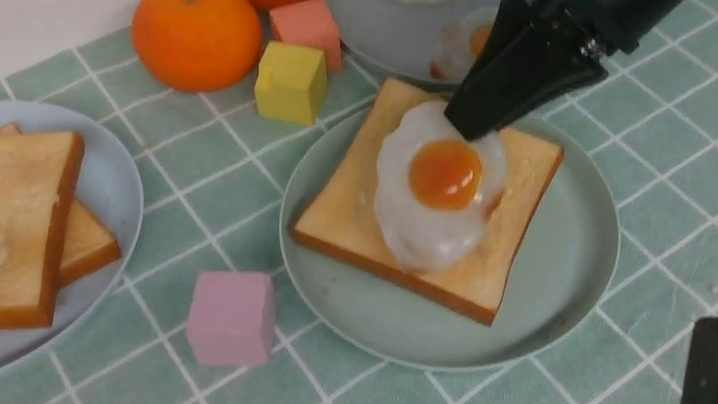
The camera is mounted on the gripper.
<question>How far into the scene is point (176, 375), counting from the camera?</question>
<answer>418 mm</answer>
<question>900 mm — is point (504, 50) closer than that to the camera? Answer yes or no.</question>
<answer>yes</answer>
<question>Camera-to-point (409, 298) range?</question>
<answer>439 mm</answer>
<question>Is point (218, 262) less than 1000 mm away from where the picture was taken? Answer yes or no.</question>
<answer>yes</answer>
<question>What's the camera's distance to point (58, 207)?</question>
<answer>442 mm</answer>
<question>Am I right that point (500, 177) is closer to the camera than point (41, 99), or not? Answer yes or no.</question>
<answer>yes</answer>
